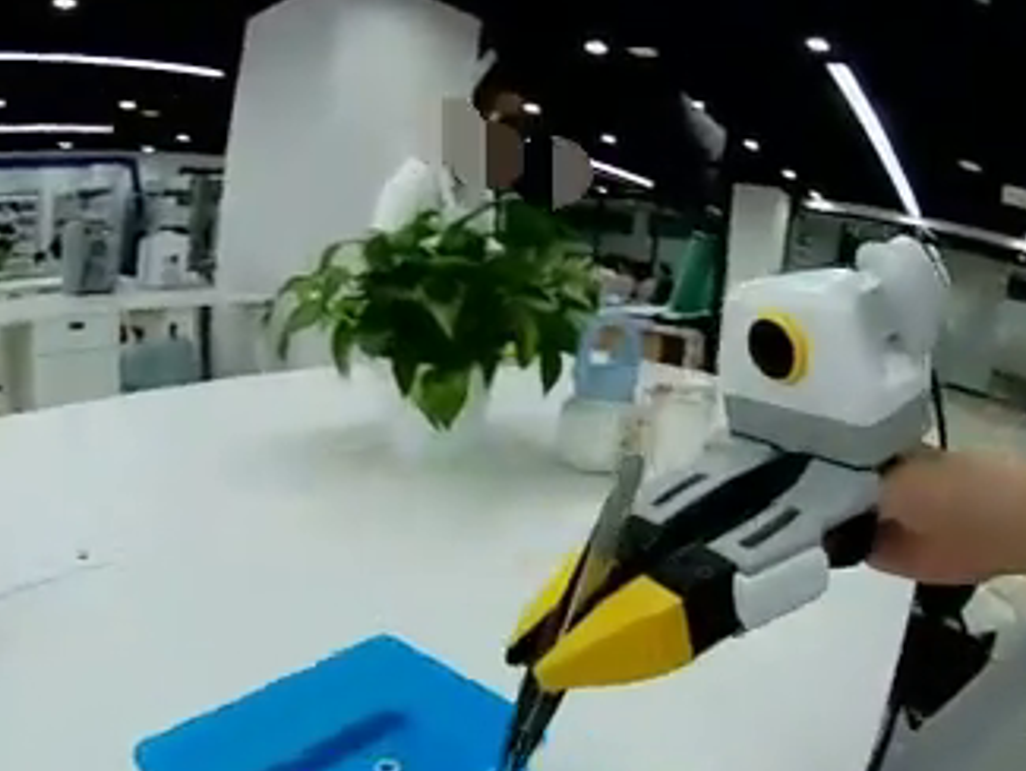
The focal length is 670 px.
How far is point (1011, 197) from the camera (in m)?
3.878
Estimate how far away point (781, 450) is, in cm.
23.7
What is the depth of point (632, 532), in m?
0.229
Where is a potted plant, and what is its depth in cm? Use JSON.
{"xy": [449, 298], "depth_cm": 68.3}
